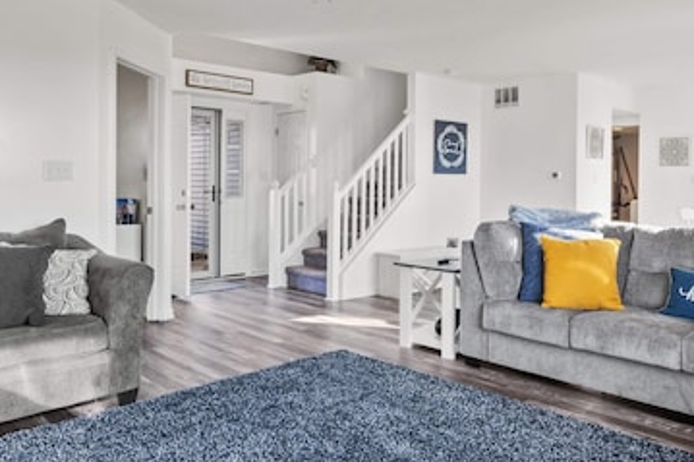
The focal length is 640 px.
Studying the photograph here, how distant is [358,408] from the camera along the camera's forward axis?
10.8ft

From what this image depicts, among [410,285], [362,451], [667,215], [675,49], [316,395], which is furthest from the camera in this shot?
[667,215]

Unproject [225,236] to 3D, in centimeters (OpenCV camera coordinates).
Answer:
(-140, 6, 763)

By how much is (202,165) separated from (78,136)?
326 centimetres

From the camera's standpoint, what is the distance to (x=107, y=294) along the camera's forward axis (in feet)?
11.3

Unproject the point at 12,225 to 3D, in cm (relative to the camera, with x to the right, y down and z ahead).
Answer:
(-204, -5, 413)

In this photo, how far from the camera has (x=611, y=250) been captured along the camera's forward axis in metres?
3.70

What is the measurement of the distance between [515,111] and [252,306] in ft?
12.9

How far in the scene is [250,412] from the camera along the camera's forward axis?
3.27 metres

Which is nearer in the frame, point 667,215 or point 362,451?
point 362,451

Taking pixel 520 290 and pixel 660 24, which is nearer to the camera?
pixel 520 290

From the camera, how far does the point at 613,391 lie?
3355 millimetres

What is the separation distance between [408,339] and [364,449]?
181 cm

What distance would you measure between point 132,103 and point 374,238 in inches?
114

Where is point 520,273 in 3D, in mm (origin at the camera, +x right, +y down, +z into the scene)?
(1086, 262, 3922)

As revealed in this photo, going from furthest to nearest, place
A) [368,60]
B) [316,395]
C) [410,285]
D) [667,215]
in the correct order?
[667,215] > [368,60] > [410,285] > [316,395]

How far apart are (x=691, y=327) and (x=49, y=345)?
10.4ft

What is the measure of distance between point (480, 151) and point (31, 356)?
594 centimetres

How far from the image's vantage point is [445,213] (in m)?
7.55

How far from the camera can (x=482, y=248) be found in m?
3.96

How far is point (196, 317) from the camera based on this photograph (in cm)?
553

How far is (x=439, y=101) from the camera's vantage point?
7415 mm

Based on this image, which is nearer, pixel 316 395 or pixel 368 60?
pixel 316 395
